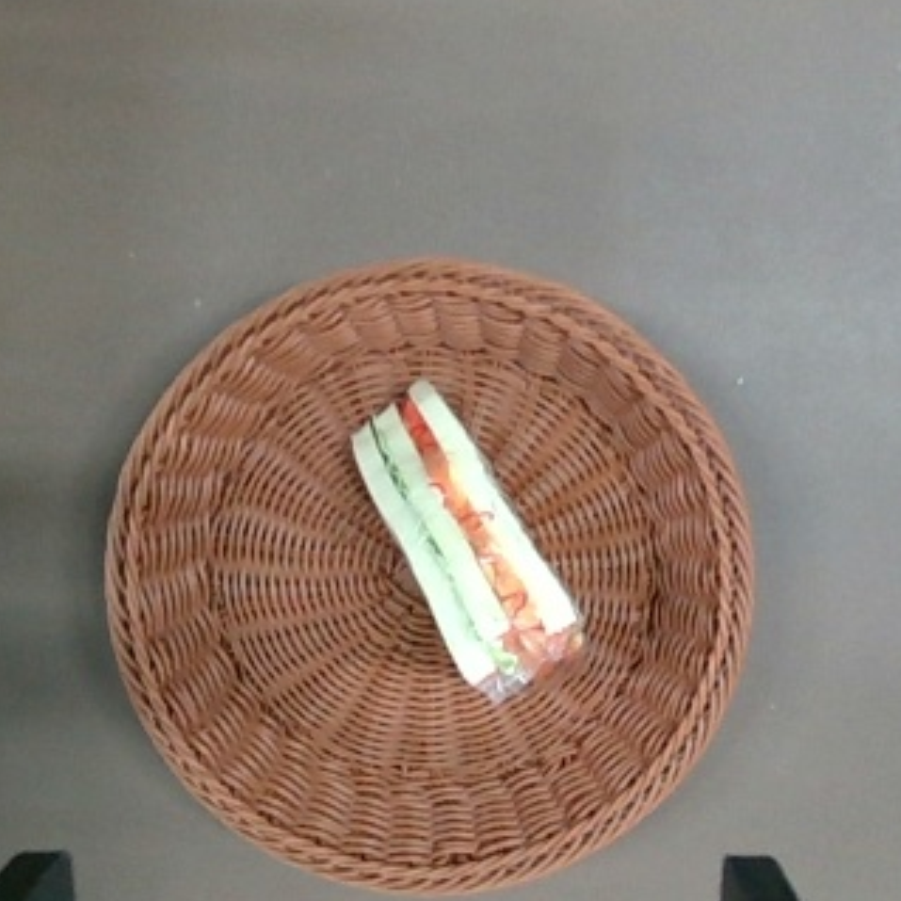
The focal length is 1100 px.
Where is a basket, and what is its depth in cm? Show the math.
Position in the image: (289, 673)
Edges: (108, 576), (752, 576)
Apparent span = 752 - 108 = 644 px
Real span ≈ 29.7 cm
Depth = focal length · real span / apparent span = 1100 · 29.7 / 644 = 50.7 cm
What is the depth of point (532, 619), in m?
0.442
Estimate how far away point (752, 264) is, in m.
0.537
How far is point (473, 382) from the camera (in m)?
0.530
